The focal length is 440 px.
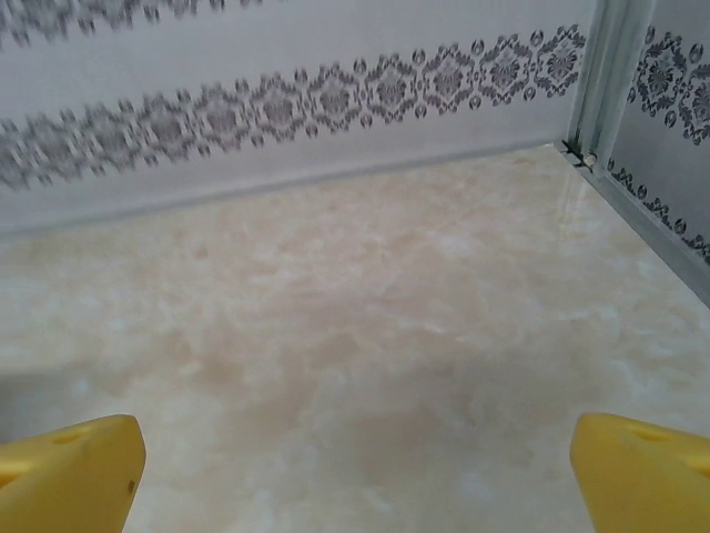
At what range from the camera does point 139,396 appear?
0.297 metres

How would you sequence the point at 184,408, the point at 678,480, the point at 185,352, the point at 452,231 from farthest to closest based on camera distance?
the point at 452,231 > the point at 185,352 > the point at 184,408 > the point at 678,480

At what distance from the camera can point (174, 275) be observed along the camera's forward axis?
0.388m

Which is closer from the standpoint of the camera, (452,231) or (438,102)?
(452,231)

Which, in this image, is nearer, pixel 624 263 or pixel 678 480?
pixel 678 480

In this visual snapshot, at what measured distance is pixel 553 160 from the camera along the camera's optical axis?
1.464ft

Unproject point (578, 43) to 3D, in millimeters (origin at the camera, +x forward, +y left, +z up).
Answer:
(440, -228, 232)

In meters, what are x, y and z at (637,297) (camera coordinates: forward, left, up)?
(0.306, -0.199, -0.018)

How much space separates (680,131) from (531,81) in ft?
0.488

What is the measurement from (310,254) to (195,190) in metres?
0.196

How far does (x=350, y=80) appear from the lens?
0.441 meters

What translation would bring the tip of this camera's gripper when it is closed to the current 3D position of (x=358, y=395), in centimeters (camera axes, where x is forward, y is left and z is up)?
(18.4, -0.2, -4.4)

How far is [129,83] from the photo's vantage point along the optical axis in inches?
16.57

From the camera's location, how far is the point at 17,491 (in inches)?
2.50

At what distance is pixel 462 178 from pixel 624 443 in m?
0.393

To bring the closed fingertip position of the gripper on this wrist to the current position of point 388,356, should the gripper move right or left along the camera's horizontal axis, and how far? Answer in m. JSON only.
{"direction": "right", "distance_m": 0.022}

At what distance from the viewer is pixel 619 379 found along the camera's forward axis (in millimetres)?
263

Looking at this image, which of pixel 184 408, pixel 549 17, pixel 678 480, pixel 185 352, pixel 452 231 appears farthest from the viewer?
pixel 549 17

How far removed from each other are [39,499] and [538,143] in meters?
0.539

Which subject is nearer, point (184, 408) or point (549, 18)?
point (184, 408)

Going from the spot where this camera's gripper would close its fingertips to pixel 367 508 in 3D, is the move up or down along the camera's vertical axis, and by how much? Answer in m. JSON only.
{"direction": "down", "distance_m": 0.089}

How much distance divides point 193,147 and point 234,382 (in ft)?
0.932

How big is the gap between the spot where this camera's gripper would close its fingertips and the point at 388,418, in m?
0.180

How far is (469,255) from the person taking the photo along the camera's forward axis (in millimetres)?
358

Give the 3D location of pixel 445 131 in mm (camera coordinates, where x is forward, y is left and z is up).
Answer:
(485, -100, 155)

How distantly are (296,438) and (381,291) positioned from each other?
12.9cm

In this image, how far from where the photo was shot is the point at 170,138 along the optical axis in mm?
458
